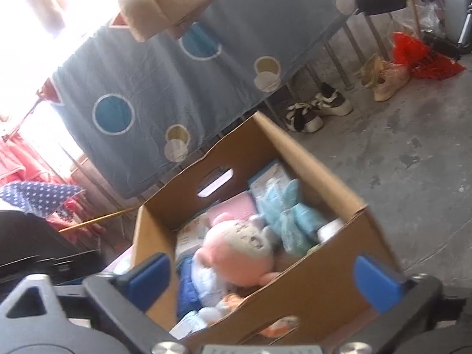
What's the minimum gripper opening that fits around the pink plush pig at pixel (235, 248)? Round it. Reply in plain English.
From the image, the width of the pink plush pig at pixel (235, 248) is estimated at 11 centimetres.
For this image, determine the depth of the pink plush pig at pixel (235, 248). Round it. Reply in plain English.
From the viewpoint of this photo, the pink plush pig at pixel (235, 248) is 43 centimetres away.
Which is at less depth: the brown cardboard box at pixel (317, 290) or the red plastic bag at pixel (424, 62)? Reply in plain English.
Weighing the brown cardboard box at pixel (317, 290) against the red plastic bag at pixel (424, 62) for camera distance, the nearer is the brown cardboard box.
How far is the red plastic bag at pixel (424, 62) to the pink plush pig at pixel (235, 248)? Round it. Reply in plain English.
Taking depth into account, the red plastic bag at pixel (424, 62) and the pink plush pig at pixel (235, 248) are 140 centimetres apart.
